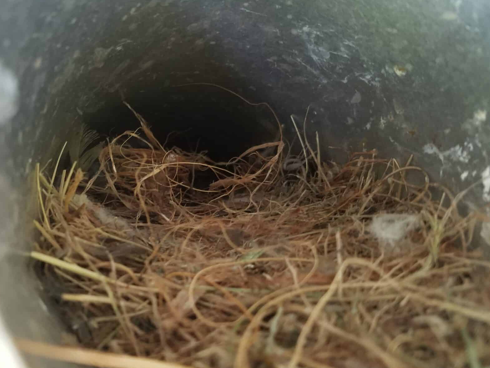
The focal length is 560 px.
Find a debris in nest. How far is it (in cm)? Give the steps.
Pixel: (393, 227)
Endpoints: (370, 231), (420, 222)
Size in the image = √((420 - 370)² + (231 - 222)²) = 51 px
Real size ≈ 1.6 cm
Distance from the camera = focal length · real size / size in the image = 560 · 1.6 / 51 = 17.6 cm
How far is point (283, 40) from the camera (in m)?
0.199
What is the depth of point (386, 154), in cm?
19.4
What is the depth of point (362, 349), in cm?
13.2
